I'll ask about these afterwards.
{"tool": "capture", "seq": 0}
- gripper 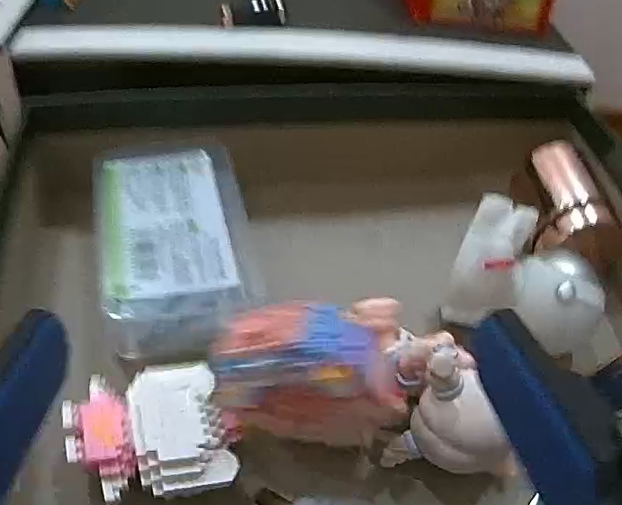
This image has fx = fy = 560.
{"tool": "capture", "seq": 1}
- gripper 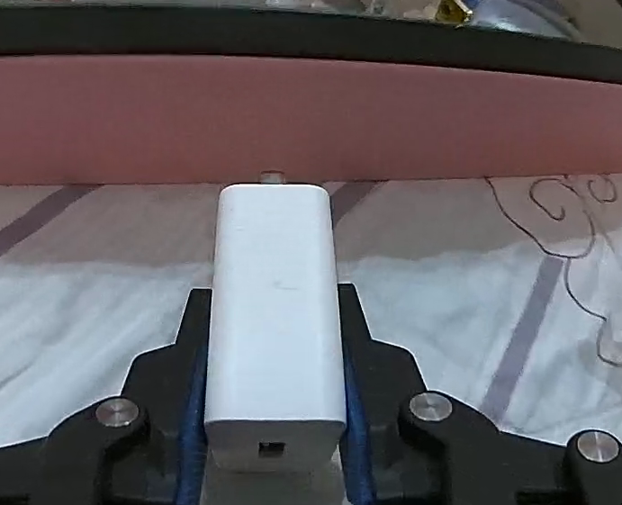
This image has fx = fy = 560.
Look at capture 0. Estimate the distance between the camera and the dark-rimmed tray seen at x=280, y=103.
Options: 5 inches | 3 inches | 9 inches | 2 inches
9 inches

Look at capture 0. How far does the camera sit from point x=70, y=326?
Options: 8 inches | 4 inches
8 inches

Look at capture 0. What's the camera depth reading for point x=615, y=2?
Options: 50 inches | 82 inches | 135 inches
50 inches

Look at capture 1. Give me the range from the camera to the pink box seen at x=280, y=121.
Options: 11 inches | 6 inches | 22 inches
6 inches

